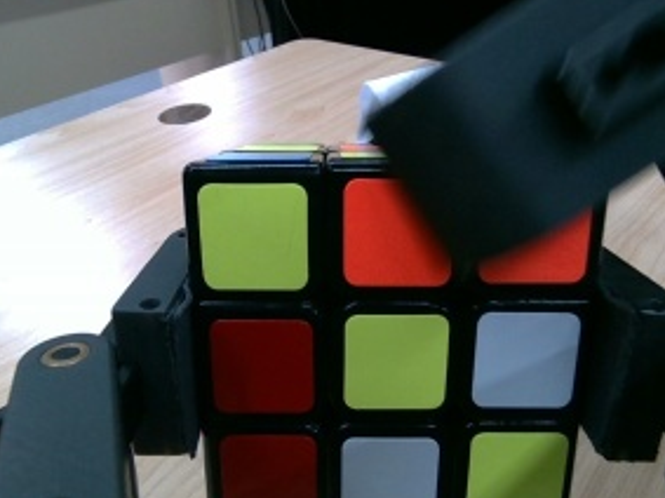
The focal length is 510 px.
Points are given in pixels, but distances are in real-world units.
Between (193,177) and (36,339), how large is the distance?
0.720 feet

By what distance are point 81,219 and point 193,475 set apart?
0.700 ft

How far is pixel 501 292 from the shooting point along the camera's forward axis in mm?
76

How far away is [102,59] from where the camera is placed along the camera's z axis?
5.217ft

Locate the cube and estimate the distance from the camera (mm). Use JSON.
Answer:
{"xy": [377, 355], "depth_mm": 79}

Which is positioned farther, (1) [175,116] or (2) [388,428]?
(1) [175,116]

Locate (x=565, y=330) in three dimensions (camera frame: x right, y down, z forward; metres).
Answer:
(0.035, 0.012, 0.078)

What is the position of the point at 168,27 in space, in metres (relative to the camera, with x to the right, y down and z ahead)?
(-0.561, -0.758, 1.722)

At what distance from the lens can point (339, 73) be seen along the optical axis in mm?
539

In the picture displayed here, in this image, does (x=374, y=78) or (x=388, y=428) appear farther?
(x=374, y=78)

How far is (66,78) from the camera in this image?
1.528 metres

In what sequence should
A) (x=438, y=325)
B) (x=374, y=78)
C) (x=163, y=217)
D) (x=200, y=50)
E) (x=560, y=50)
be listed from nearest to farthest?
(x=560, y=50), (x=438, y=325), (x=163, y=217), (x=374, y=78), (x=200, y=50)

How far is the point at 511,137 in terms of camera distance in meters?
0.055

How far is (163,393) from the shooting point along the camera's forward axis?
0.073m

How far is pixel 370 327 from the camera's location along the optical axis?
7.8 centimetres

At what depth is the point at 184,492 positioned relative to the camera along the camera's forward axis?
0.592 feet
